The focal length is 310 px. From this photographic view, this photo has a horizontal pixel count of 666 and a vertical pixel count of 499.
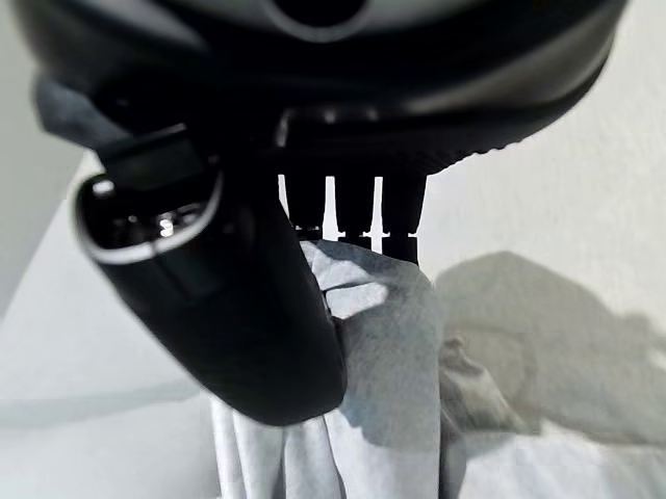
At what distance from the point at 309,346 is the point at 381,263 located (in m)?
0.04

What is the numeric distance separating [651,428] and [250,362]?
179mm

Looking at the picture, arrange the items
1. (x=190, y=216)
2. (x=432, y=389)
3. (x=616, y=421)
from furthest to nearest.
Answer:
1. (x=616, y=421)
2. (x=432, y=389)
3. (x=190, y=216)

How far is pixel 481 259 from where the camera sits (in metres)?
0.24

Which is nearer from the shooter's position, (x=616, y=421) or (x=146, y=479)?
(x=616, y=421)

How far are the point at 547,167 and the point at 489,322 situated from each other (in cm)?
11.8

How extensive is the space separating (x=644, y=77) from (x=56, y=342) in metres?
0.62

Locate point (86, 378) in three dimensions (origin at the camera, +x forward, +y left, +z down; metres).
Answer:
(0.395, 0.309, 0.150)

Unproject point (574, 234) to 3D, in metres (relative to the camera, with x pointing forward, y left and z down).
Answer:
(0.193, -0.149, -0.016)

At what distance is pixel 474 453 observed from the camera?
0.515 ft

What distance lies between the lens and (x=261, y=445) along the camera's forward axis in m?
0.12

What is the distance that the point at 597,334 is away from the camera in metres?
0.16

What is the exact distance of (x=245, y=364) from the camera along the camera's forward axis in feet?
0.20

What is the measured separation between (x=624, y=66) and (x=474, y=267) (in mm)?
162

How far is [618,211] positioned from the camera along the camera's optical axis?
17.7 cm

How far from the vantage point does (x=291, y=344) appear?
62 mm

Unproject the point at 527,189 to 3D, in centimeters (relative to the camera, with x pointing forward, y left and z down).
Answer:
(23.2, -14.3, -5.2)

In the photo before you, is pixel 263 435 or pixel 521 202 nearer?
pixel 263 435

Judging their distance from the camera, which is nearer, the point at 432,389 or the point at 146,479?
the point at 432,389

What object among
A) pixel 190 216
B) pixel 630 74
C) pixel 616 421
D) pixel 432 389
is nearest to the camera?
pixel 190 216

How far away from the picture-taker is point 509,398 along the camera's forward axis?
183 mm

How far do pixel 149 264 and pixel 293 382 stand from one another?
0.123 feet

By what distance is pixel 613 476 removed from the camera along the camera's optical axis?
12.7cm
